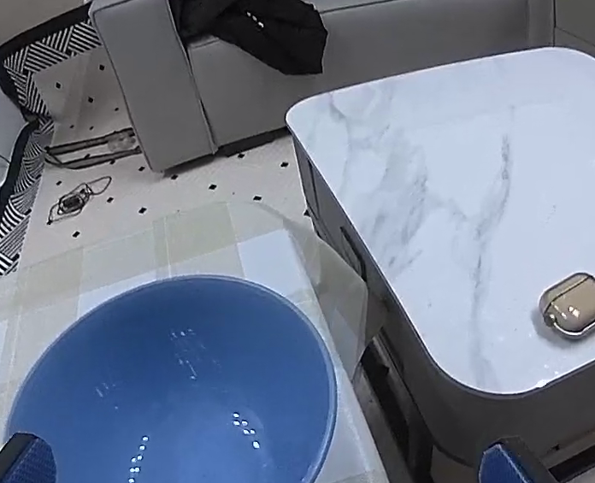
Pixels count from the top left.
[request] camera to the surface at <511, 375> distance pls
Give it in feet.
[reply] 1.4 ft
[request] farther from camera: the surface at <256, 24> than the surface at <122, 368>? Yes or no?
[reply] yes
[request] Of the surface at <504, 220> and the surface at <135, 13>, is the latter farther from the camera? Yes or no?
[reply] yes
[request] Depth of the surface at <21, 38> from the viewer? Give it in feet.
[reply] 6.1 ft
